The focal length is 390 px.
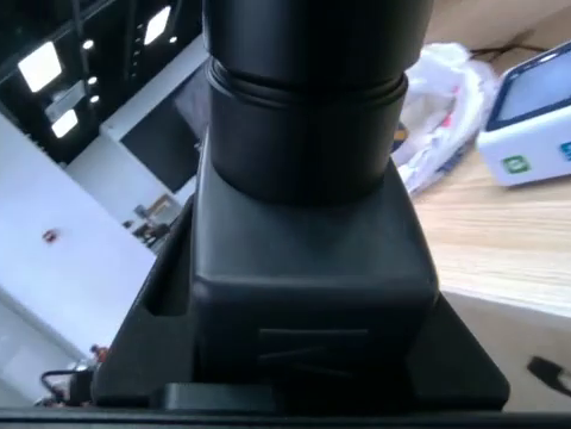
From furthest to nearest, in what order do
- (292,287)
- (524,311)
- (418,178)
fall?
1. (418,178)
2. (524,311)
3. (292,287)

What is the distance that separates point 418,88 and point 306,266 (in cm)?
66.4

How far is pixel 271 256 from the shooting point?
0.203ft

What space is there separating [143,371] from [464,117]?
51.5cm

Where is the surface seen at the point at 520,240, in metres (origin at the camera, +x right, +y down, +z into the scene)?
(0.198, 0.022, 0.348)

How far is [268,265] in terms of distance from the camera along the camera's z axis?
2.39 inches

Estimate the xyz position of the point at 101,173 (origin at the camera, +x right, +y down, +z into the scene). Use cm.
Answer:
(-248.0, -55.1, 507.0)

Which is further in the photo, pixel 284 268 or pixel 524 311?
pixel 524 311

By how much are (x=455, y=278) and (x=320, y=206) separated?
0.339 meters

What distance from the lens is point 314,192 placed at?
68 millimetres

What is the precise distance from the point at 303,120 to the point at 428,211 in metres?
0.446

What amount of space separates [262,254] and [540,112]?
0.367 meters

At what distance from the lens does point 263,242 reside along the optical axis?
6.4cm

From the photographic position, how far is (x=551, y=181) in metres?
0.370

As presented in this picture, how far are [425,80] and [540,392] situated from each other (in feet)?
1.468

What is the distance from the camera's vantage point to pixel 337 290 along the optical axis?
0.060m

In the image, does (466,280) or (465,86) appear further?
(465,86)

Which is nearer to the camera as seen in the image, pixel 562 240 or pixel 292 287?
pixel 292 287

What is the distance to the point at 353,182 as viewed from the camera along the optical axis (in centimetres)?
7.0

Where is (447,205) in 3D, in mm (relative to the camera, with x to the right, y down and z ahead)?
(182, -10, 457)

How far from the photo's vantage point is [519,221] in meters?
0.363

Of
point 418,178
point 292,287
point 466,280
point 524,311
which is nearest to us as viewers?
point 292,287

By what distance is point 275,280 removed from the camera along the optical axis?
5.9cm
